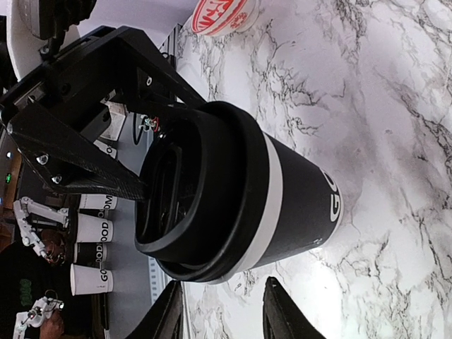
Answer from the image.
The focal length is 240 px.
Before approaching the red-and-white bowl seen at x=214, y=24, the arm must first move 0.7 cm left and 12.9 cm up.
For the fingertips to be even with the red-and-white bowl seen at x=214, y=24, the arm must advance 24.4 cm.
